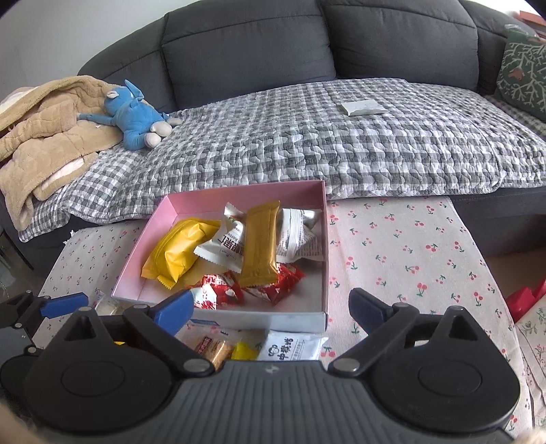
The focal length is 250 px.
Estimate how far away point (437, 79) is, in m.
0.594
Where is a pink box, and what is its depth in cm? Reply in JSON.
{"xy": [205, 202], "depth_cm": 38.6}
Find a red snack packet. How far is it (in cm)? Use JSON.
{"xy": [290, 275], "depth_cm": 26.3}
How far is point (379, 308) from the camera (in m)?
0.094
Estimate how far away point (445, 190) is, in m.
0.321
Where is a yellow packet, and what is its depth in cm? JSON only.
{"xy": [173, 256], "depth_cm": 29.2}
